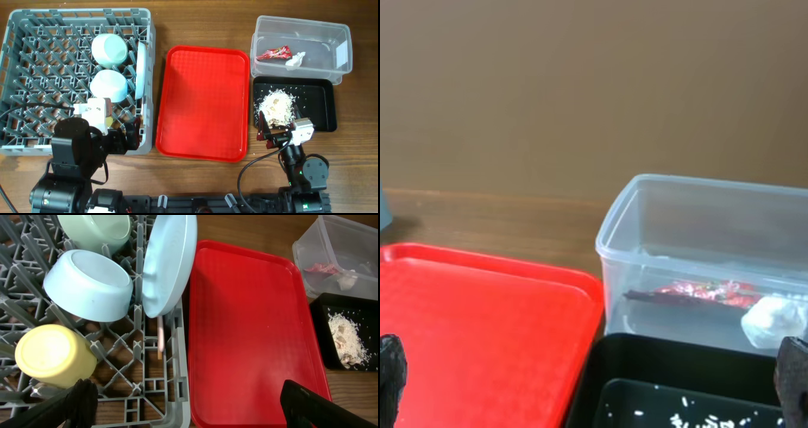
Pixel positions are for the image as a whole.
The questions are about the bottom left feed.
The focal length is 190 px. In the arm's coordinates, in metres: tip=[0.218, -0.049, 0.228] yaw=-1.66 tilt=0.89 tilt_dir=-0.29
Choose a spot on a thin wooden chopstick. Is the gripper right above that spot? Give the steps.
Thin wooden chopstick: at (159, 335)
Where the gripper would land: (152, 399)
Gap right in the image ≈ 0.001 m
Gap up in the image ≈ 0.096 m
Image right, in the arm's axes = (cos(yaw), sin(yaw)) = (cos(-1.66), sin(-1.66)) = (-0.089, -0.996)
Image up, in the arm's axes = (-sin(yaw), cos(yaw)) = (0.996, -0.089)
Move = gap right * image right + gap up * image up = 0.001 * (-0.089, -0.996) + 0.096 * (0.996, -0.089) = (0.096, -0.010) m
New position = tip + move = (0.218, -0.049) + (0.096, -0.010) = (0.314, -0.059) m
Length of the move = sqrt(0.096^2 + (-0.010)^2) = 0.097 m
Lined up (within 0.02 m)? 0.097 >= 0.02, so no
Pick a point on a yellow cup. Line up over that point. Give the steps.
Yellow cup: at (53, 352)
Where the gripper would land: (152, 399)
Gap right in the image ≈ -0.113 m
Gap up in the image ≈ 0.041 m
Image right, in the arm's axes = (cos(yaw), sin(yaw)) = (cos(-1.66), sin(-1.66)) = (-0.089, -0.996)
Image up, in the arm's axes = (-sin(yaw), cos(yaw)) = (0.996, -0.089)
Move = gap right * image right + gap up * image up = -0.113 * (-0.089, -0.996) + 0.041 * (0.996, -0.089) = (0.051, 0.109) m
New position = tip + move = (0.218, -0.049) + (0.051, 0.109) = (0.269, 0.060) m
Length of the move = sqrt(0.051^2 + 0.109^2) = 0.120 m
Lined up already (within 0.02 m)? 0.120 >= 0.02, so no
